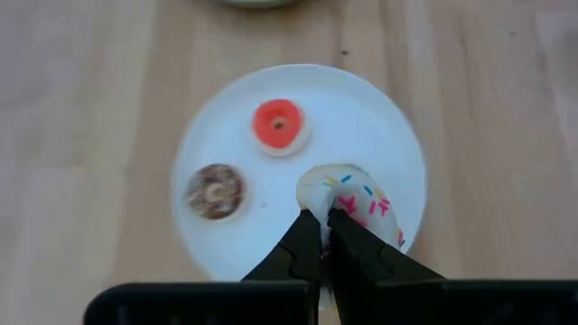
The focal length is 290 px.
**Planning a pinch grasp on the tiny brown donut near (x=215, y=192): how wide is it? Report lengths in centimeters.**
4.6

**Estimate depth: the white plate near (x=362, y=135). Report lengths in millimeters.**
256

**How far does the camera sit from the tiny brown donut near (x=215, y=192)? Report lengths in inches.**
9.3

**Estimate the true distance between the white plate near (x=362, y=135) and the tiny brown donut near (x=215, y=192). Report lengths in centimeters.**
13.4

